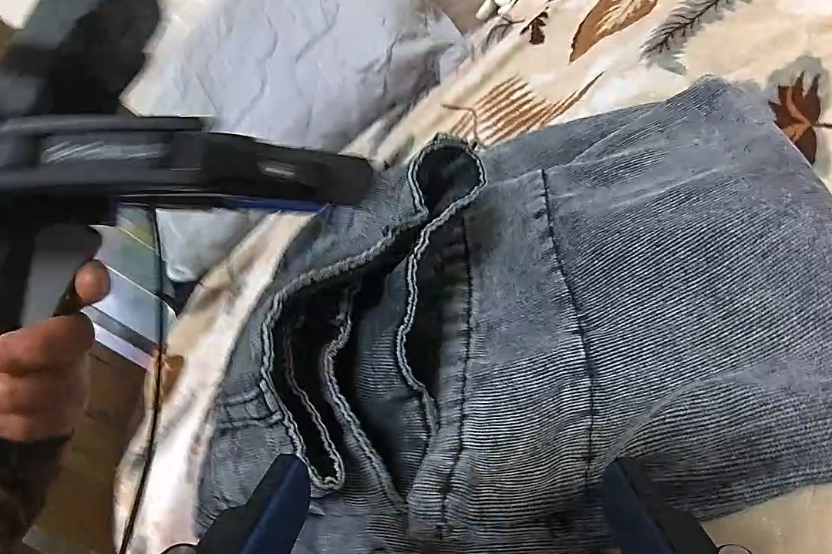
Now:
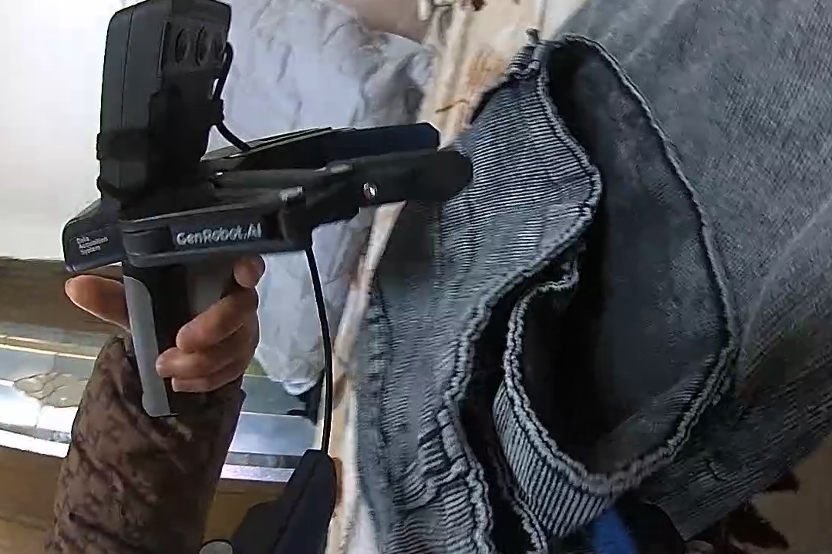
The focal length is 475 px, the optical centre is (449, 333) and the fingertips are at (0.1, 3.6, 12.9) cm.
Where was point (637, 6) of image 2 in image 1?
[678, 143]
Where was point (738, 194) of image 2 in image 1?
[669, 330]
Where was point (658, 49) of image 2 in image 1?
[673, 187]
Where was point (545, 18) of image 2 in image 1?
[587, 93]
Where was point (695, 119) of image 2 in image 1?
[667, 256]
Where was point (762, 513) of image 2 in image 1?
out of view
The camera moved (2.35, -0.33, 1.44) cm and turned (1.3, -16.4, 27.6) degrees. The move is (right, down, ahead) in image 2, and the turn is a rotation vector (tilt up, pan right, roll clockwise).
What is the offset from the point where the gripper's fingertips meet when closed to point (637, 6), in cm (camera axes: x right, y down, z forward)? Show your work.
In image 1: (678, 143)
Lens distortion: too large to triangulate
Estimated depth ≈ 13.2 cm
Right of the camera ≈ 6.8 cm
Down from the camera ≈ -11.9 cm
Offset = (right, down, depth) − fingertips = (6.8, -11.9, 13.2) − (0.1, 3.6, 12.9) = (6.7, -15.5, 0.3) cm
If I closed now, would that point be between the fingertips? no
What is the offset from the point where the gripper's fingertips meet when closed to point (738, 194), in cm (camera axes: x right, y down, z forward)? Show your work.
In image 1: (669, 330)
Lens distortion: too large to triangulate
Estimated depth ≈ 10.1 cm
Right of the camera ≈ 7.3 cm
Down from the camera ≈ -3.5 cm
Offset = (right, down, depth) − fingertips = (7.3, -3.5, 10.1) − (0.1, 3.6, 12.9) = (7.2, -7.1, -2.8) cm
If I closed now, would that point be between the fingertips? no
